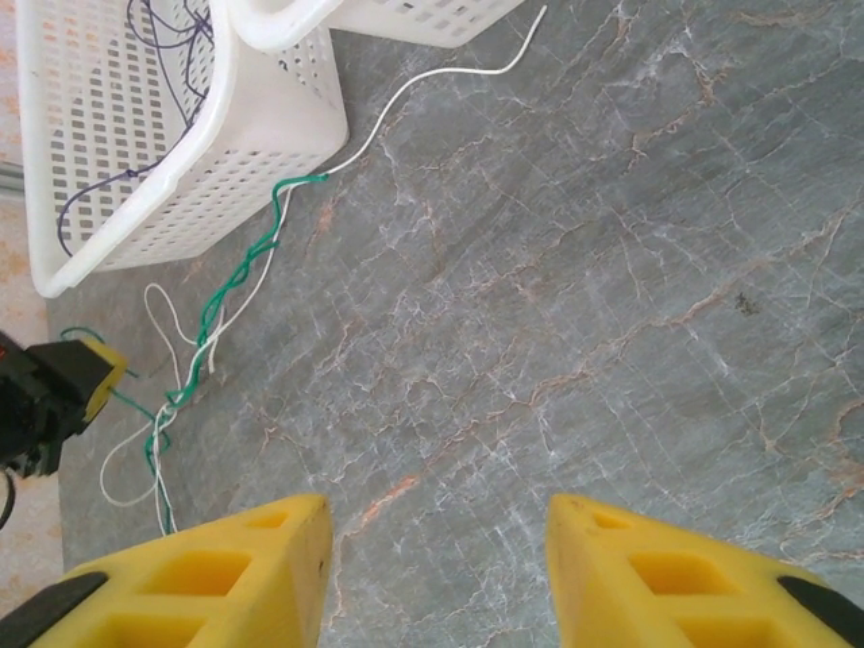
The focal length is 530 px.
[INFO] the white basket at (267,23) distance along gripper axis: 0.15 metres
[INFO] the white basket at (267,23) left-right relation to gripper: left
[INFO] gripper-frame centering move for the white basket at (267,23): left by 0.06 metres, up by 0.09 metres
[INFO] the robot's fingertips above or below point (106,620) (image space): above
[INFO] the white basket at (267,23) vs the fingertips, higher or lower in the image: higher
